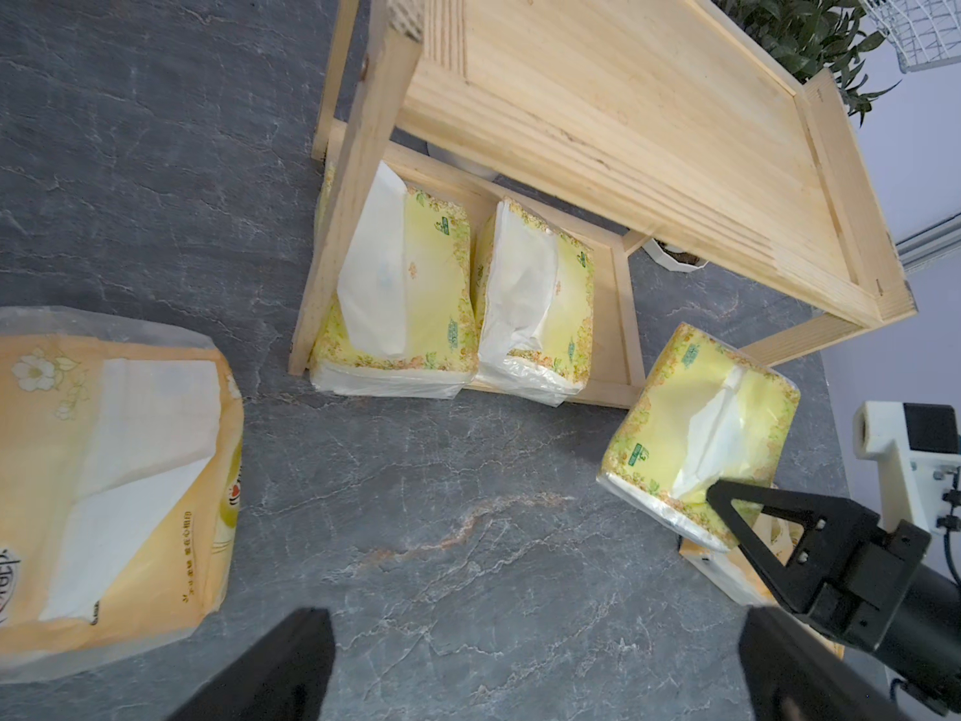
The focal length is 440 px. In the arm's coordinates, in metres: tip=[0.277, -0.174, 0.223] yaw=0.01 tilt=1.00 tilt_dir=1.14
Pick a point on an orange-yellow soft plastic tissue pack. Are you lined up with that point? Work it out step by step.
Orange-yellow soft plastic tissue pack: at (70, 484)
Where the gripper would land if lowered vertically: (330, 596)
Offset right in the image ≈ -0.120 m
Offset up in the image ≈ 0.044 m
Image right, in the arm's axes = (cos(yaw), sin(yaw)) = (cos(0.01), sin(0.01)) = (1.000, 0.010)
Image up, in the arm's axes = (-sin(yaw), cos(yaw)) = (-0.010, 1.000)
Move = offset right × image right + offset up × image up = -0.120 × (1.000, 0.010) + 0.044 × (-0.010, 1.000) = (-0.120, 0.043) m
Goal = tip + move = (0.277, -0.174) + (-0.120, 0.043) = (0.157, -0.131) m
Distance to move = √((-0.120)² + 0.043²) = 0.127 m
Lined up (within 0.02 m)? 0.127 ≥ 0.02, so no
